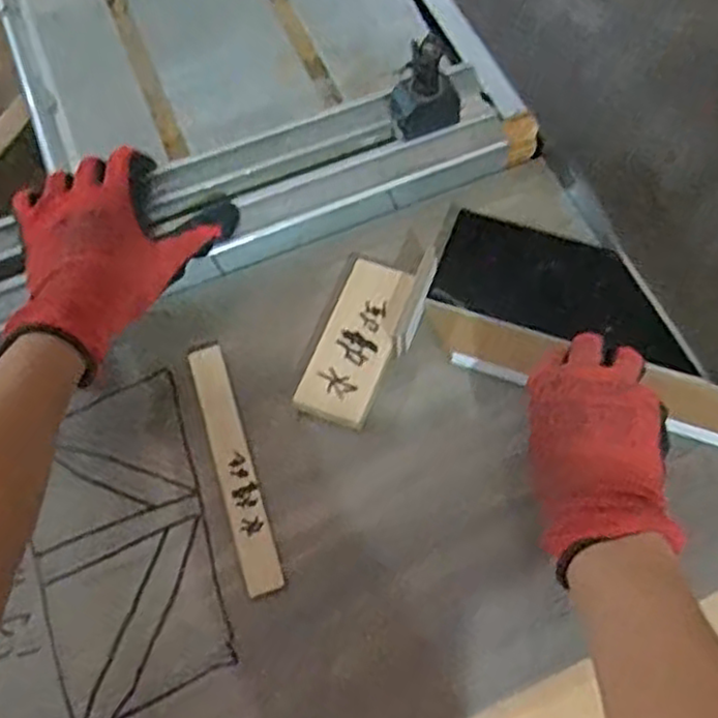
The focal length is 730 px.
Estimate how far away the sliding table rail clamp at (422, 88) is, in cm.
55.1
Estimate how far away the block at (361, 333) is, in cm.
53.3
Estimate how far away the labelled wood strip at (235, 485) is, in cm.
50.5
